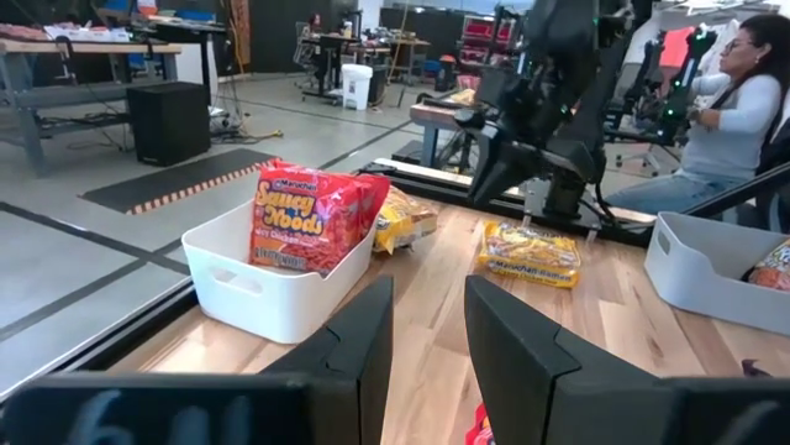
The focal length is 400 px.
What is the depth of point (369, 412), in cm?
6.5
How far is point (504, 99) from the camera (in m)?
0.401
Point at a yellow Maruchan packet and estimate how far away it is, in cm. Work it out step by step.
Pixel: (533, 255)
Edges: (483, 243), (579, 266)
Apparent size = sqrt((579 - 483)^2 + (266 - 243)^2) = 99 px
True size: about 12.6 cm
Depth = focal length * true size / apparent size = 400 * 12.6 / 99 = 50.9 cm
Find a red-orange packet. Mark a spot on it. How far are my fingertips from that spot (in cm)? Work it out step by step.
Where the fingertips would meet: pixel (434, 296), depth: about 11.0 cm
Red-orange packet: pixel (316, 205), depth: about 43.8 cm
Forward = object depth - fingertip depth = 43.8 - 11.0 = 32.8 cm
Right of the fingertips: about -9.9 cm
Down from the fingertips: about -4.1 cm
Total distance = sqrt(forward^2 + right^2 + down^2) = sqrt(32.8^2 + (-9.9)^2 + (-4.1)^2) = 34.5 cm
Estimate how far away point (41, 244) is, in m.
2.002
